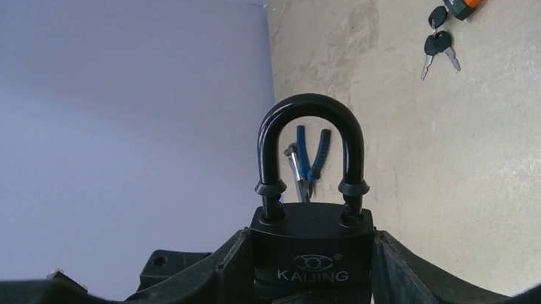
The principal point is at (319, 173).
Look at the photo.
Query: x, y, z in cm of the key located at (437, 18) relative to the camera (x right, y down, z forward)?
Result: (13.8, -18.0, 37.5)
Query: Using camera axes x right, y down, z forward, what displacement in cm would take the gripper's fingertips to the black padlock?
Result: (0.0, -1.0, -1.6)
